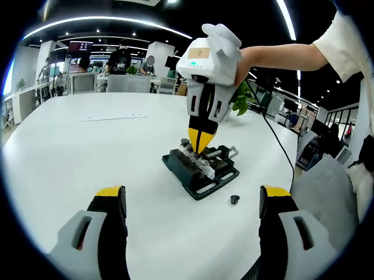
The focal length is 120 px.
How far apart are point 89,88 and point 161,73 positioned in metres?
4.073

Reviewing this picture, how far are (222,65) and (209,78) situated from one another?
23mm

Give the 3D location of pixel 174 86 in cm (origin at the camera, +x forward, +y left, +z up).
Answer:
(328.9, 46.0, 131.4)

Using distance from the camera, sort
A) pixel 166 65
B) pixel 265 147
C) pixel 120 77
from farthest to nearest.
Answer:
1. pixel 166 65
2. pixel 120 77
3. pixel 265 147

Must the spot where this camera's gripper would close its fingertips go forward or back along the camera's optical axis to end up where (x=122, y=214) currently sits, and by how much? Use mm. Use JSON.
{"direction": "back", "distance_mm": 49}

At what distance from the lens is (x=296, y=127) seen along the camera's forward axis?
11.731ft

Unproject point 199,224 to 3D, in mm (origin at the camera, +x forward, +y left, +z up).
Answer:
(152, -14, -142)

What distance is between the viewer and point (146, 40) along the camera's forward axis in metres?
4.236

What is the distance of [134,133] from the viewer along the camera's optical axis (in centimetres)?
36.4

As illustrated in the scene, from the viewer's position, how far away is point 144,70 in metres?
3.498

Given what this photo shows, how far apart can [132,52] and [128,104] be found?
6.515 m

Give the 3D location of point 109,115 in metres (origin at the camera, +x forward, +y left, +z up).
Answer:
(0.440, 0.344, 0.076)

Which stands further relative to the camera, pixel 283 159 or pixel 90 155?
pixel 283 159

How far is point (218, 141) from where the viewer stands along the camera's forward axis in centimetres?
44.9

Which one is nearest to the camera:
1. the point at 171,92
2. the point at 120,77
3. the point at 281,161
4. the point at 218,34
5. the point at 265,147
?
the point at 218,34

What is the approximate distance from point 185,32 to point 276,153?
5052 mm

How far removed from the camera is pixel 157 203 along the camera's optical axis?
17.4 cm

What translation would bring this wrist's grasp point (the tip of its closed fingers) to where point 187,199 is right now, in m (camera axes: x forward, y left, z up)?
(0.080, 0.010, -0.059)

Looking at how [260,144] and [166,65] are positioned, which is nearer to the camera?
[260,144]

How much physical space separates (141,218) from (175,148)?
222 millimetres

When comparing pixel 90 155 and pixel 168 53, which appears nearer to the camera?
pixel 90 155

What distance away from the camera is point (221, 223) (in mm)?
157

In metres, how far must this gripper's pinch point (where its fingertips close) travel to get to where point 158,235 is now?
0.096

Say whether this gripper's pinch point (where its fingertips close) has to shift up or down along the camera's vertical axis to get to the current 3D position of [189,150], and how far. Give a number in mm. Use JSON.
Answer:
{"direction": "up", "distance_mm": 24}

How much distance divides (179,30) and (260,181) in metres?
5.165

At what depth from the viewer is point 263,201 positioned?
0.082 meters

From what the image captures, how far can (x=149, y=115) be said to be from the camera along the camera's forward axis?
0.537m
